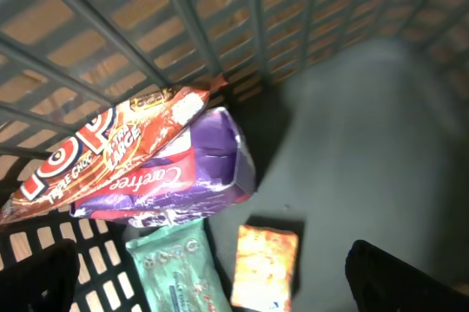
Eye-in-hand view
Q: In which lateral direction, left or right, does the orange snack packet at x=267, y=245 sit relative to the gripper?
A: Right
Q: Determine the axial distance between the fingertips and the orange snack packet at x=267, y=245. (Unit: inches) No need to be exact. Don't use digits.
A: Five inches
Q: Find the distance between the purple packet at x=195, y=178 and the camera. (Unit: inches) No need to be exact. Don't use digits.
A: Seven inches
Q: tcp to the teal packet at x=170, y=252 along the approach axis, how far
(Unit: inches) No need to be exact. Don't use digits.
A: Six inches
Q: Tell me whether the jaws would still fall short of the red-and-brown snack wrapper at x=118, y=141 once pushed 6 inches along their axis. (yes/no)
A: No
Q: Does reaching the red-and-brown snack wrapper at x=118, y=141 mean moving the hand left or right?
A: Left
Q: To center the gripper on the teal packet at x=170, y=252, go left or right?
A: Left
